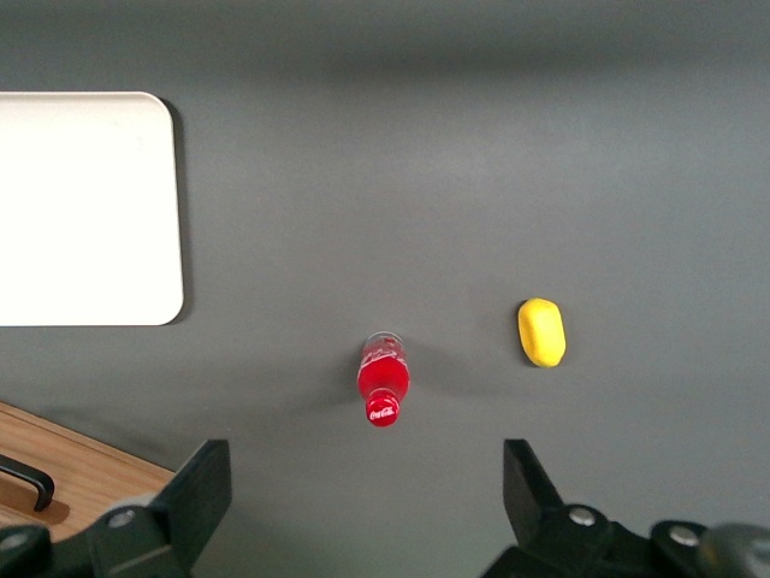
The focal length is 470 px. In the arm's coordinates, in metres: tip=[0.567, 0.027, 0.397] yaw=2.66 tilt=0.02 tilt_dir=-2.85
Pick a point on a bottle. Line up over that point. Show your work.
Bottle: pixel (383, 373)
Where the gripper would land: (379, 296)
Error right in the picture ≈ 0.003 m
Error up in the picture ≈ -0.058 m
Picture right, in the arm's axes = (cos(yaw), sin(yaw)) = (cos(2.66), sin(2.66)) = (-0.886, 0.463)
Picture up, in the arm's axes = (-sin(yaw), cos(yaw)) = (-0.463, -0.886)
Move = error right × picture right + error up × picture up = 0.003 × (-0.886, 0.463) + (-0.058) × (-0.463, -0.886) = (0.024, 0.053) m
Target = tip + move = (0.567, 0.027) + (0.024, 0.053) = (0.591, 0.080) m
Length of the move = √(0.024² + 0.053²) = 0.058 m
Already lined up (within 0.02 m)? 0.058 ≥ 0.02, so no
